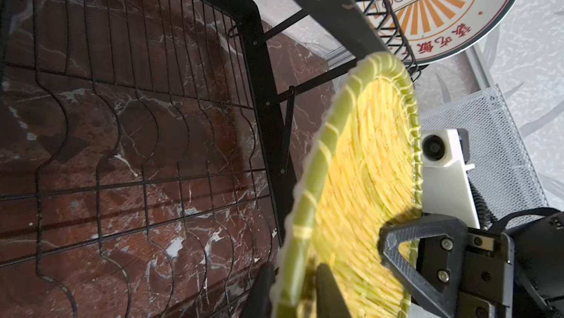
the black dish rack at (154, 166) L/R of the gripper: left
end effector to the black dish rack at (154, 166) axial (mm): 164
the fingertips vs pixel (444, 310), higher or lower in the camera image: higher
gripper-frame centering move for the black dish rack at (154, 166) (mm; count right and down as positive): -153, 65
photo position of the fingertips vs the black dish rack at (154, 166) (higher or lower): lower
